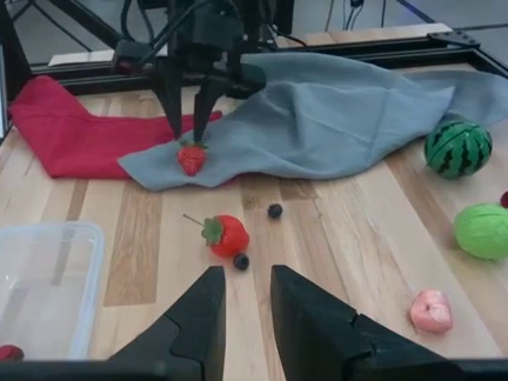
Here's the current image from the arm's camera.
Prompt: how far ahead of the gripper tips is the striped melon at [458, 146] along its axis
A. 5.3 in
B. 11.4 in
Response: B

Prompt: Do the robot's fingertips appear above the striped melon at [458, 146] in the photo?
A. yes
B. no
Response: B

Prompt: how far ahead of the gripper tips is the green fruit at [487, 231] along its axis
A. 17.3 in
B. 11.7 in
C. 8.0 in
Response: C

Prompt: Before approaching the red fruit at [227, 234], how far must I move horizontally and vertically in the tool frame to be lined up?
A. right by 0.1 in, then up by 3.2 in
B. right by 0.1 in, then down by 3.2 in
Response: B

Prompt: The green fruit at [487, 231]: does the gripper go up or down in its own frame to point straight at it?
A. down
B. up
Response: A

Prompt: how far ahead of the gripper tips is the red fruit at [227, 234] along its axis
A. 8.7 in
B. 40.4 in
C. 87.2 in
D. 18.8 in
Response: A

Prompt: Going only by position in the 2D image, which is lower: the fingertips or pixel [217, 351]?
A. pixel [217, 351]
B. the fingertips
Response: A

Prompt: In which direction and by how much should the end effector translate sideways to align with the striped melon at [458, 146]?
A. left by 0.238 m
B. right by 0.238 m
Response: B

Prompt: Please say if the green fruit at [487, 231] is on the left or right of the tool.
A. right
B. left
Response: A

